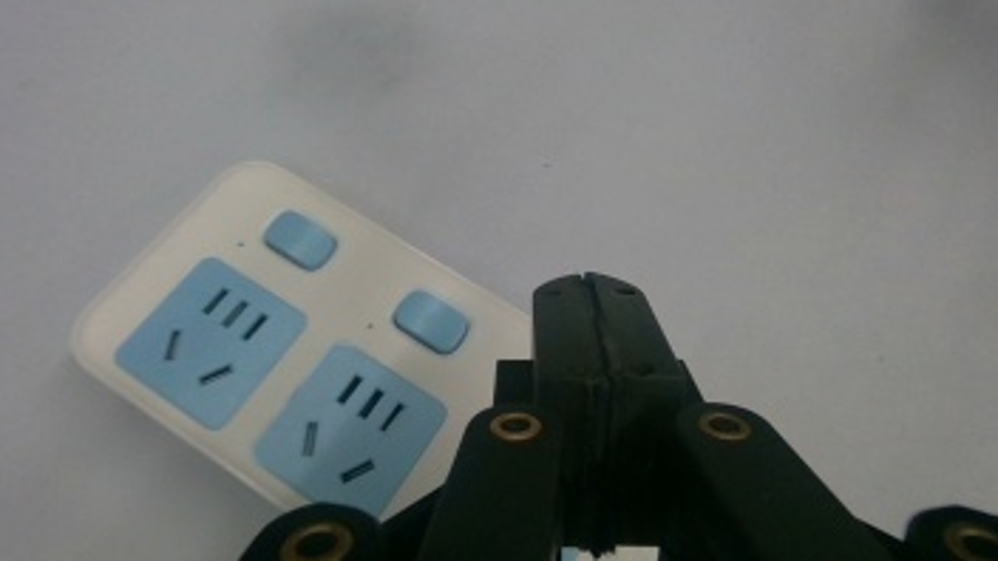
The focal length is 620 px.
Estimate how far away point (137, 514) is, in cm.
16.1
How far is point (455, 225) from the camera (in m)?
0.20
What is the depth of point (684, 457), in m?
0.07
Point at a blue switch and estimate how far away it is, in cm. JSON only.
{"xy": [429, 321], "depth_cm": 15.8}
